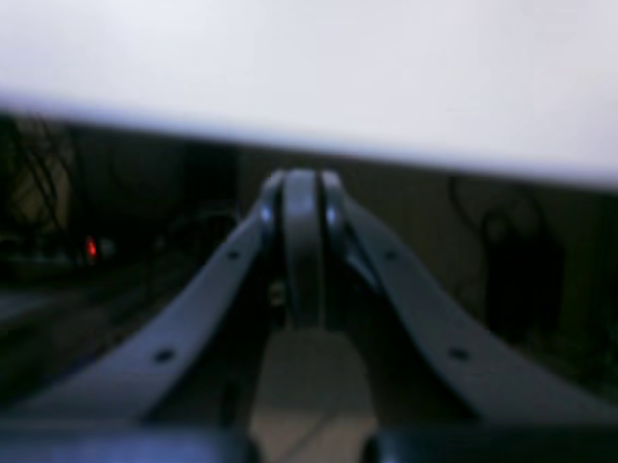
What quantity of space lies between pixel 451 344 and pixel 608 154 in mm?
153

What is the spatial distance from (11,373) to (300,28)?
231 mm

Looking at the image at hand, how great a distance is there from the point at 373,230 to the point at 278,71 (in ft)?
0.274

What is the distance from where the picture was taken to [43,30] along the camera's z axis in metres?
0.133

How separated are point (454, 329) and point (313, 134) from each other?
0.101m

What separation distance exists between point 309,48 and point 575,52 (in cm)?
11.1

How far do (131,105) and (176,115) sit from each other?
0.054ft

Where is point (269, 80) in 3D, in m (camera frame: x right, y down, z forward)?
(-0.015, -0.057, 0.141)

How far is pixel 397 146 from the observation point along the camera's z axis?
14.8 cm

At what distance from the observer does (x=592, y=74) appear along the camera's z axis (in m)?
0.153

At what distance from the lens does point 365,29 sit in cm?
14.2

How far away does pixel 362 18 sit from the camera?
0.142m

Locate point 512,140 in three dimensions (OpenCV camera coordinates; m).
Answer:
(0.084, -0.038, 0.153)

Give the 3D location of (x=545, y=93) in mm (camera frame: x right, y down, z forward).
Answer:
(98, -57, 152)

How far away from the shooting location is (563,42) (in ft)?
0.492

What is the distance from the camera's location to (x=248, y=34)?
13.9 cm

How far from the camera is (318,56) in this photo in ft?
0.466

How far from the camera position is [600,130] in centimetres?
15.6
